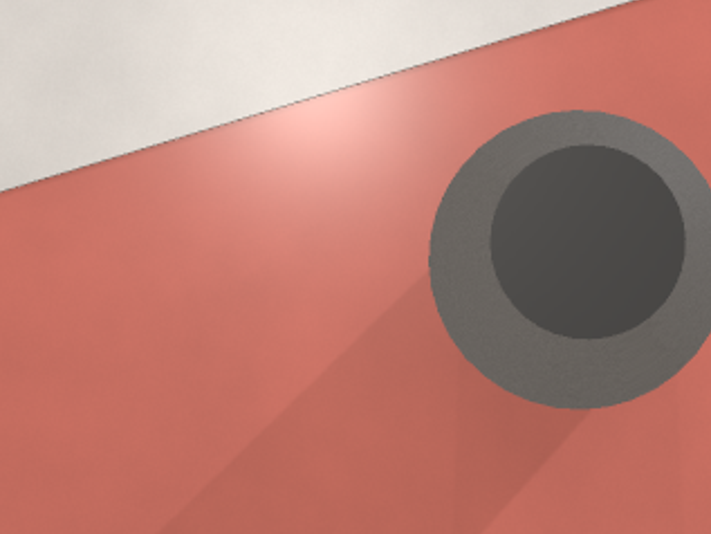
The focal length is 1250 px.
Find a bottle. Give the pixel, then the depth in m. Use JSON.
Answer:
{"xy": [579, 259], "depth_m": 0.190}

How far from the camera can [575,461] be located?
0.333 metres

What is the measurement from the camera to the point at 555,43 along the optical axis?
34.0cm

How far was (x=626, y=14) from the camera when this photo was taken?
337mm

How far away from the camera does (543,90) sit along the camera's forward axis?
1.113 feet

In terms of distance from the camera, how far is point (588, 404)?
0.231m

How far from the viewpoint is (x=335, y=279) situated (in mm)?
345

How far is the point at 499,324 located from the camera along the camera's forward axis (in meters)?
0.218
